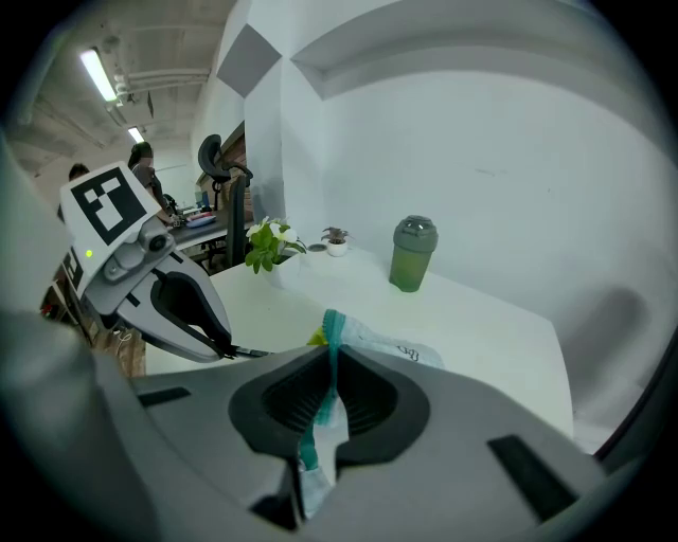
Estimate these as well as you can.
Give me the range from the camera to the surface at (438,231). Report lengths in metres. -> 0.424m
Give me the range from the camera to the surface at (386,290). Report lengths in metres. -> 0.340m
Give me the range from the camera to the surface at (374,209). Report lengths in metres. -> 0.540m
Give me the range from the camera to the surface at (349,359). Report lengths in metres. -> 0.093m
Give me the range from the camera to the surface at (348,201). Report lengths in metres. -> 0.601m
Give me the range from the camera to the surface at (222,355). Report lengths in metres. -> 0.133m
